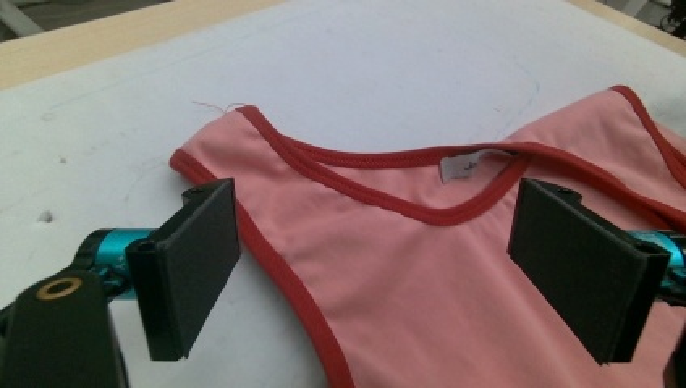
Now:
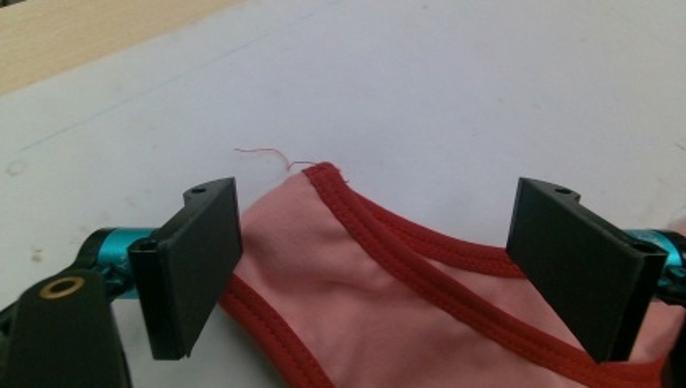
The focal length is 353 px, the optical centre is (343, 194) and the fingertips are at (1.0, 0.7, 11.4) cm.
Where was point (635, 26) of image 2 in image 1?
[477, 42]
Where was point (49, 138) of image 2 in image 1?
[68, 101]
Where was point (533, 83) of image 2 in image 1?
[400, 74]
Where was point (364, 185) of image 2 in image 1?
[278, 125]
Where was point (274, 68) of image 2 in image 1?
[221, 65]
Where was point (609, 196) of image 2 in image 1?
[442, 134]
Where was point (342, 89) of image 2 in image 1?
[266, 76]
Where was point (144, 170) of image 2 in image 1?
[132, 119]
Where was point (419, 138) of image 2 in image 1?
[317, 103]
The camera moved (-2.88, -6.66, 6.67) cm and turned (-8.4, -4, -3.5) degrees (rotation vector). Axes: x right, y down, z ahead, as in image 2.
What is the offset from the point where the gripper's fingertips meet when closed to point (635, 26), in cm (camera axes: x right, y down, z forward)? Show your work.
In image 1: (477, 42)
Lens distortion: small
With the camera's turn undone = (477, 42) rotated by (8.4, 4, 3.5) degrees = (530, -20)
Parallax in x = 530 - 635 = -105 px
Pixels from centre = 530 - 343 = 187 px
Depth = (focal length * move right - pixels from centre * move ahead) / parallax = (353 * (-2.88) - 187 * 6.67) / (-105) = (-1016.64 - 1247.29) / (-105) = -2263.93 / (-105) = 21.6 cm
Right of the camera: about 18.1 cm
Down from the camera: about -10.4 cm
Offset = (right, down, depth) - fingertips = (18.1, -10.4, 21.6) - (1.0, 0.7, 11.4) = (17.1, -11.1, 10.2) cm
Would closing now pinch that exact spot? no
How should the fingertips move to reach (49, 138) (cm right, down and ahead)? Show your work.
In image 1: (68, 101)
Lens distortion: small
With the camera's turn undone = (68, 101) rotated by (8.4, 4, 3.5) degrees = (100, 33)
Parallax in y = 33 - 138 = -105 px
Pixels from centre = 33 - 194 = -161 px
Depth = (focal length * move down - pixels from centre * move ahead) / parallax = (353 * (-6.66) - (-161) * 6.67) / (-105) = (-2350.98 - (-1073.87)) / (-105) = -1277.11 / (-105) = 12.2 cm
Right of the camera: about -10.3 cm
Down from the camera: about -2.0 cm
Offset = (right, down, depth) - fingertips = (-10.3, -2.0, 12.2) - (1.0, 0.7, 11.4) = (-11.3, -2.7, 0.8) cm
Would closing now pinch that exact spot? no
